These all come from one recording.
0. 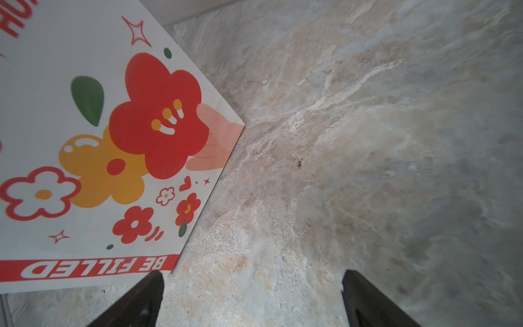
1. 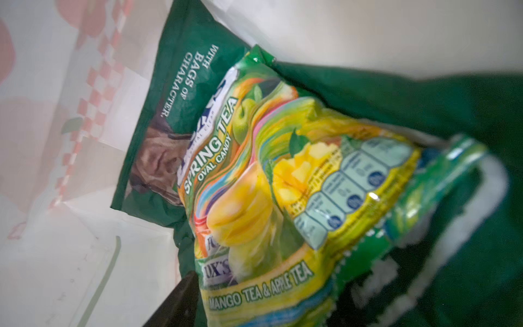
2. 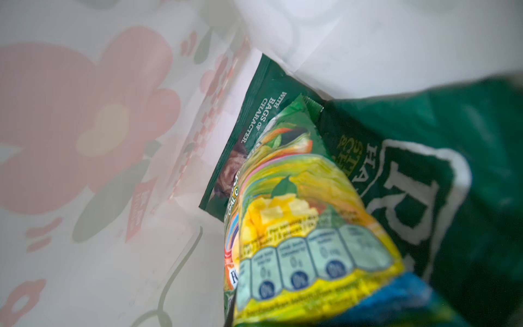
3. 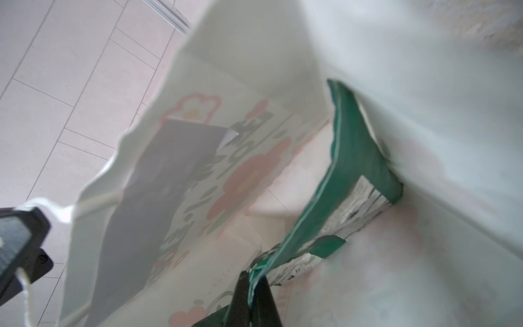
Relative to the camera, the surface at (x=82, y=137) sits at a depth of 21 in.
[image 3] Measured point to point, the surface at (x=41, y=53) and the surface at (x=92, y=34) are 5 in apart.
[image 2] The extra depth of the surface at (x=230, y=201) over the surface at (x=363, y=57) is 2 in.
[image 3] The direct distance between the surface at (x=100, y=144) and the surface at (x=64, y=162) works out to 4 in.
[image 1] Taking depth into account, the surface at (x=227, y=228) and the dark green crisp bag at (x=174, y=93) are 4 in apart.
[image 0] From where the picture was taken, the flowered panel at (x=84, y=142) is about 5 in away.
